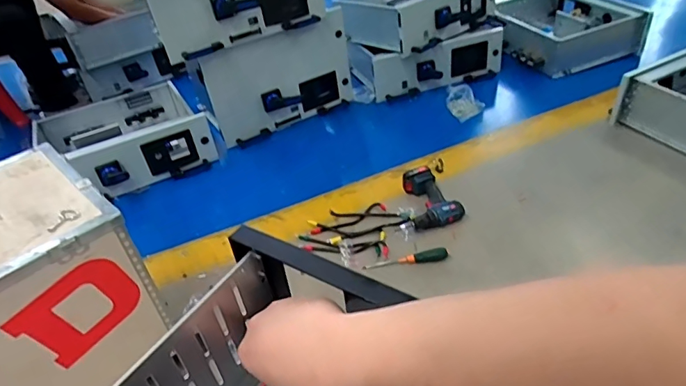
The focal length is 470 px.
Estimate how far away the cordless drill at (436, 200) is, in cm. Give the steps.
Opposite edges: (424, 165), (441, 227)
Actual size across the line of sight ≈ 18.7 cm
Size in pixels = sqrt((441 - 424)^2 + (227 - 165)^2) = 64 px
Depth = focal length * actual size / size in pixels = 470 * 18.7 / 64 = 137.3 cm
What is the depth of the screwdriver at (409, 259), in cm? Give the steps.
Opposite edges: (363, 269), (448, 252)
Actual size across the line of sight ≈ 22.9 cm
Size in pixels = sqrt((448 - 363)^2 + (269 - 252)^2) = 87 px
Depth = focal length * actual size / size in pixels = 470 * 22.9 / 87 = 123.7 cm
